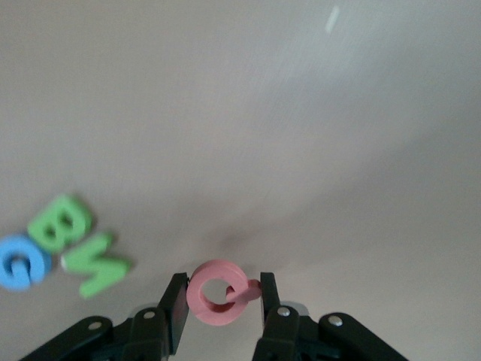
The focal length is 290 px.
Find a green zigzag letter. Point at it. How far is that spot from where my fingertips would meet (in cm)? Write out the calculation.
Where the fingertips would meet: pixel (223, 287), depth ≈ 16.4 cm
Green zigzag letter: pixel (84, 259), depth ≈ 17.3 cm
Ahead = object depth − fingertip depth = 17.3 − 16.4 = 0.9 cm
Right of the fingertips ≈ -8.4 cm
Down from the fingertips ≈ -1.3 cm
Total distance = √(ahead² + right² + down²) = √(0.9² + (-8.4)² + (-1.3)²) = 8.5 cm
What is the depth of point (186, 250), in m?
0.185
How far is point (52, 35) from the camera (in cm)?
16.8
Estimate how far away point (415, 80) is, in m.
0.182
